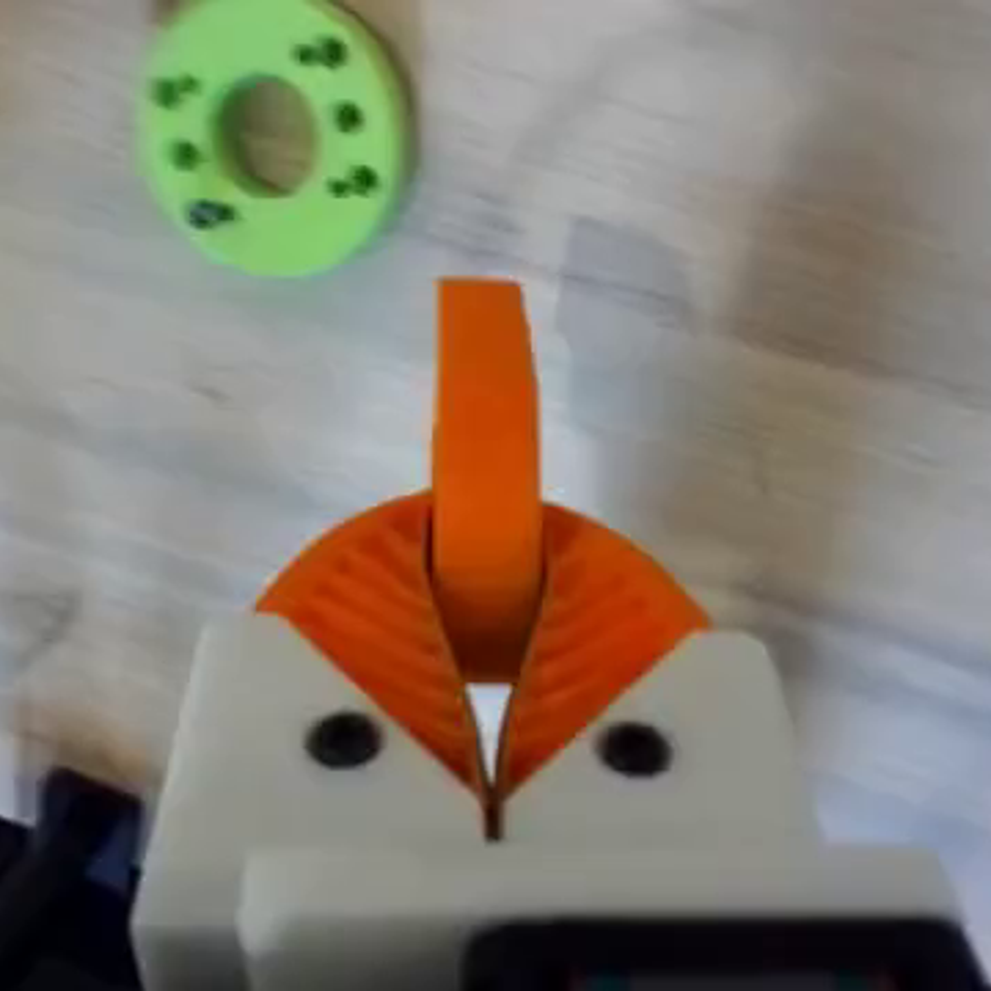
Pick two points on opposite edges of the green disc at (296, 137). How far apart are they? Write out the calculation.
Real size ≈ 9.0 cm
Edges: (139, 137), (408, 137)
Size in pixels = 408 - 139 = 269 px
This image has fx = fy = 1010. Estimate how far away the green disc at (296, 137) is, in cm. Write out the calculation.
Distance = focal length * real size / size in pixels = 1010 * 9.0 / 269 = 33.8 cm
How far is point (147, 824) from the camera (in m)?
0.454
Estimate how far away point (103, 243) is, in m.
0.366
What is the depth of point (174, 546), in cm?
40.4
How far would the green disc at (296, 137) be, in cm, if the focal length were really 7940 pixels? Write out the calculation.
Distance = focal length * real size / size in pixels = 7940 * 9.0 / 269 = 265.7 cm
